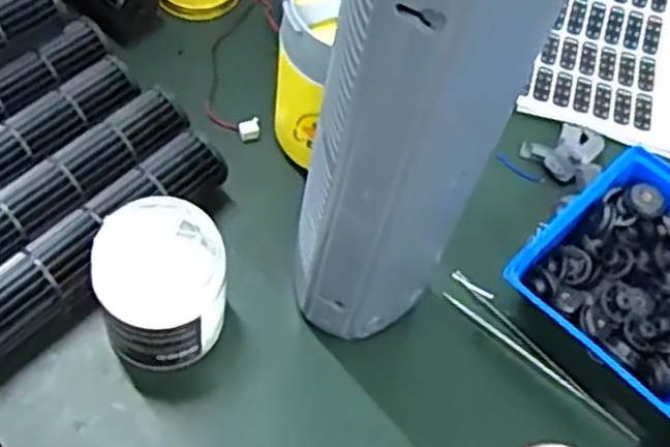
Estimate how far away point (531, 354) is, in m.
0.47
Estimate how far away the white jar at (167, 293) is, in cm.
45.8
